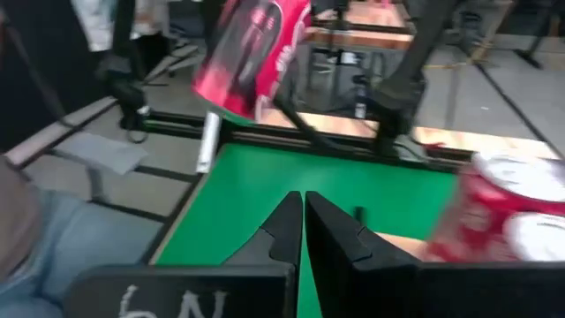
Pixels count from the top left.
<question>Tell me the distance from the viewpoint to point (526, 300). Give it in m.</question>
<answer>0.037 m.</answer>
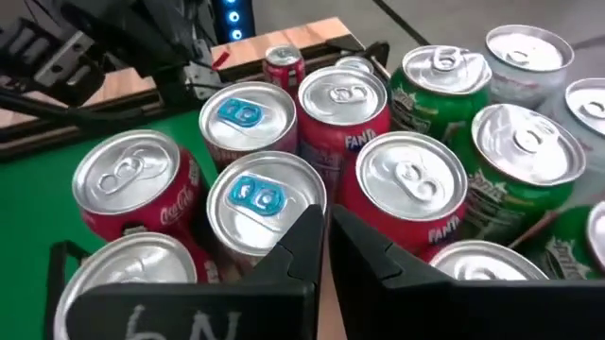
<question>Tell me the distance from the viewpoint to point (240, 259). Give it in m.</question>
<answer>0.127 m.</answer>
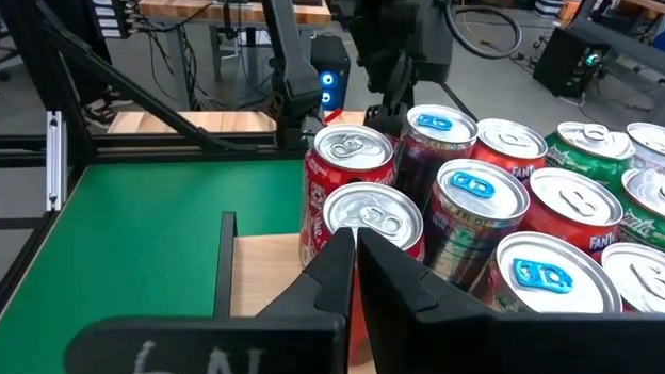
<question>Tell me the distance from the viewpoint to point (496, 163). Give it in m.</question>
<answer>0.252 m.</answer>
